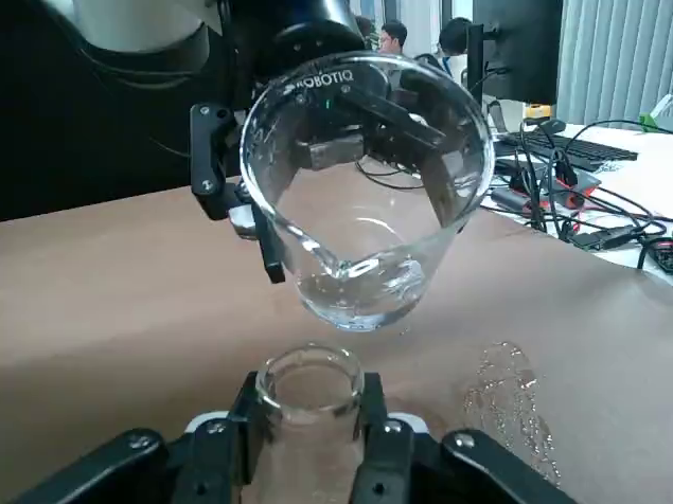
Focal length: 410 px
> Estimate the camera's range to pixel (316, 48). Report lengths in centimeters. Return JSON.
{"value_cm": 21}
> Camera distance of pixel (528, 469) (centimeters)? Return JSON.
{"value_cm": 9}
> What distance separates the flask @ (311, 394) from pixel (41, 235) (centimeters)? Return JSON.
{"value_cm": 106}
